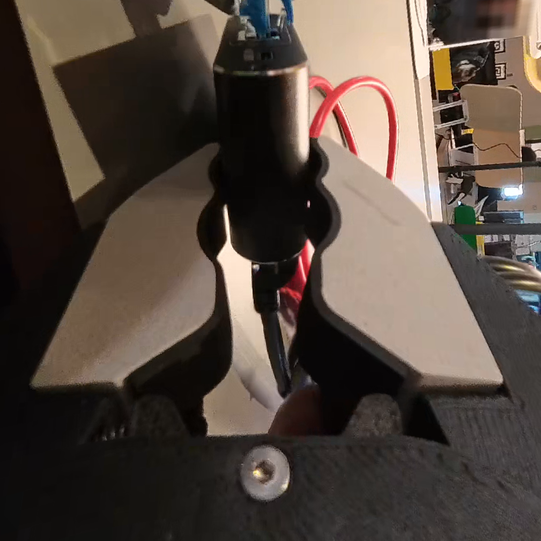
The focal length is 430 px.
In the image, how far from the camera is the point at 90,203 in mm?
107

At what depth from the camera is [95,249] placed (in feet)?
0.290

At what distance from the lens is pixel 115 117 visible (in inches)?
4.34

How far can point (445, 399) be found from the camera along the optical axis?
6.7cm

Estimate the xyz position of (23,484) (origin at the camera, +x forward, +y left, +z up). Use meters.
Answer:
(0.057, 0.028, -0.023)

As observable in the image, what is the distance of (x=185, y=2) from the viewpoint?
130mm

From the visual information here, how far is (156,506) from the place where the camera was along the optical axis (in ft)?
0.179

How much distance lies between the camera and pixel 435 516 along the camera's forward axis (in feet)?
0.176

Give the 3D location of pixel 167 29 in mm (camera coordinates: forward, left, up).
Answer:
(124, 33, 78)

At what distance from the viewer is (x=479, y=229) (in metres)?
0.844

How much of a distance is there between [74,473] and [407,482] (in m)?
0.038

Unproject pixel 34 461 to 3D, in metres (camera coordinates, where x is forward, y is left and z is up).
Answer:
(0.061, 0.030, -0.022)

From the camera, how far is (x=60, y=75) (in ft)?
0.311
